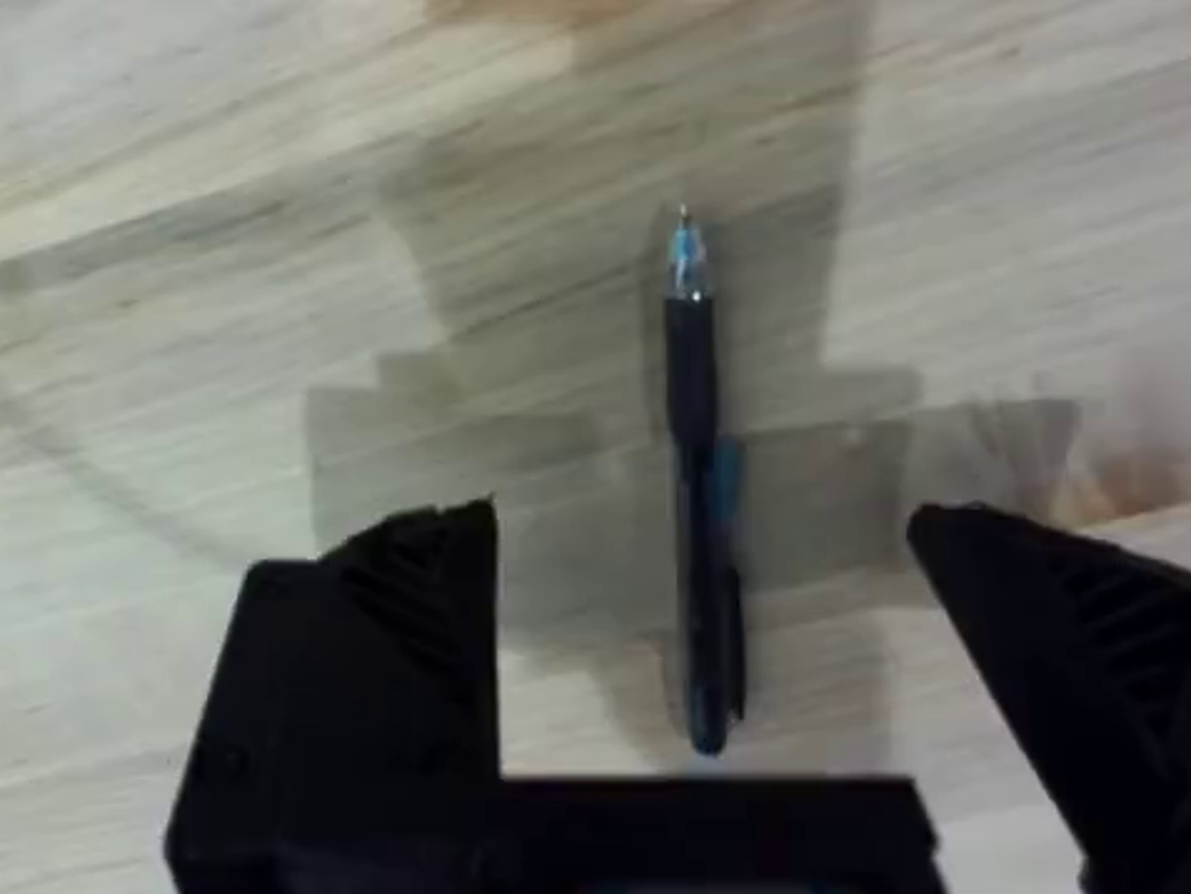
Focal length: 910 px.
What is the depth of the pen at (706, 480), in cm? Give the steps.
Physical size ≈ 1.5 cm
Opposite edges: (675, 483), (735, 479)
Size in the image = sqrt((735 - 675)^2 + (483 - 479)^2) = 60 px
Depth = focal length * physical size / size in the image = 910 * 1.5 / 60 = 22.8 cm
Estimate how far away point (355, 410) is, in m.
0.214
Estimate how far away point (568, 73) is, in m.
0.184
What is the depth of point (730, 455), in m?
0.215
